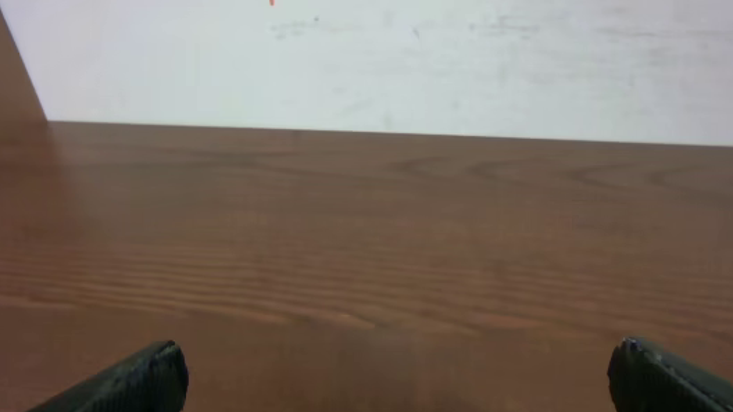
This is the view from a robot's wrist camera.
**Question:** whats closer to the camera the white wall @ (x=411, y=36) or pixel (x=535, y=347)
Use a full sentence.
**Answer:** Checking the white wall @ (x=411, y=36) against pixel (x=535, y=347), the one with less depth is pixel (x=535, y=347).

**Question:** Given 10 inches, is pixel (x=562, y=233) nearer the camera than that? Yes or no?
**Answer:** no

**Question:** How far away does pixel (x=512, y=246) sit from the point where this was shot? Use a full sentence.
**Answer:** The camera's distance to pixel (x=512, y=246) comes out to 15.6 inches.

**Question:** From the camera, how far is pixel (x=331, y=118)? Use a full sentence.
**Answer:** Pixel (x=331, y=118) lies at roughly 23.7 inches from the camera.

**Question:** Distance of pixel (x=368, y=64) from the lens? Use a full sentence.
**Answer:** The photo places pixel (x=368, y=64) at a depth of 21.9 inches.

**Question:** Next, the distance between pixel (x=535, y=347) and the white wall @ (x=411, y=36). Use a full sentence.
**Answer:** A string stretched from pixel (x=535, y=347) to the white wall @ (x=411, y=36) would measure 15.0 inches.

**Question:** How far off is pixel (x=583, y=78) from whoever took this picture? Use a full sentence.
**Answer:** Relative to the camera, pixel (x=583, y=78) sits at a depth of 20.9 inches.

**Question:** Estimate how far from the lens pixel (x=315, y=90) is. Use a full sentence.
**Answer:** The range from the camera to pixel (x=315, y=90) is 23.0 inches.

